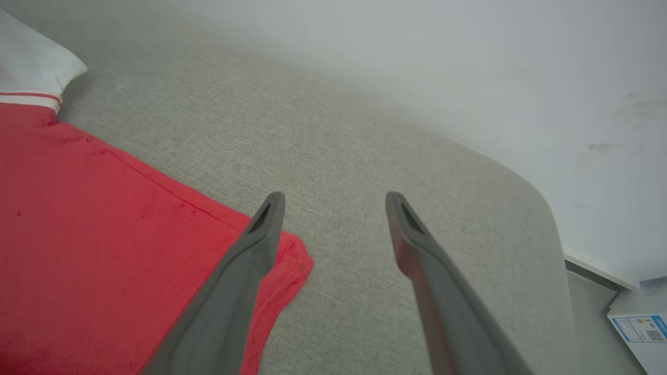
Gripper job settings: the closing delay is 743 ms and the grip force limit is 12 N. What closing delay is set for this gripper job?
The closing delay is set to 743 ms.
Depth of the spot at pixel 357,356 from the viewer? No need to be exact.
The camera is 20 centimetres from the spot at pixel 357,356.
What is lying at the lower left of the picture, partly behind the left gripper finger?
A red cloth
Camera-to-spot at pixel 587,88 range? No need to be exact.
Depth: 39 centimetres.
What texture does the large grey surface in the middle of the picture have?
It has a fine, speckled, woven-looking texture.
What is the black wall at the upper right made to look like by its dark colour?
The wall at the upper right is not black; it is pale, whitish grey.
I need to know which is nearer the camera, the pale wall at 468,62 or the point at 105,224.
The point at 105,224 is closest.
